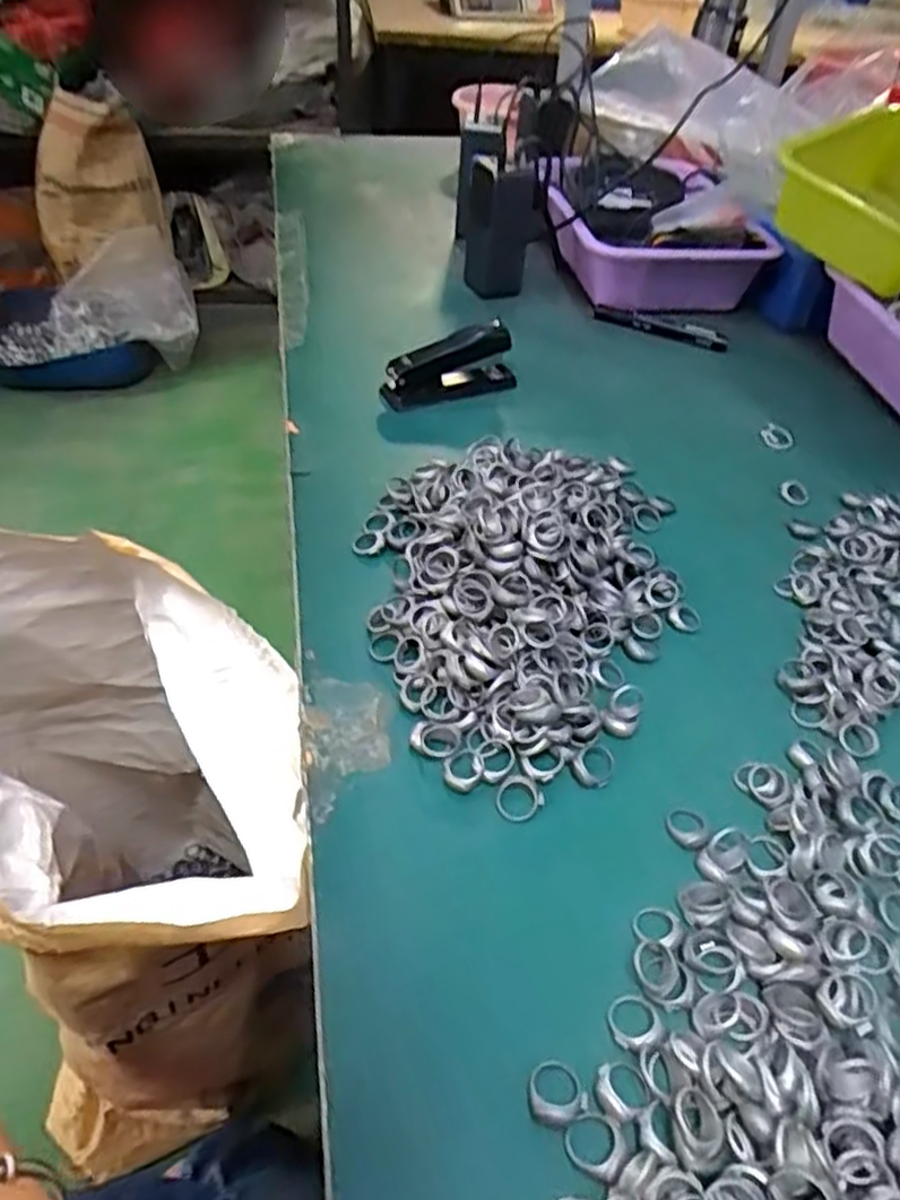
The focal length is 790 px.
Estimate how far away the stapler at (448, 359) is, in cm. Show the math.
Edges: (385, 374), (511, 349)
Real size ≈ 11.7 cm
Apparent size = √((511 - 385)² + (374 - 349)²) = 128 px
Distance = focal length × real size / apparent size = 790 × 11.7 / 128 = 72.2 cm
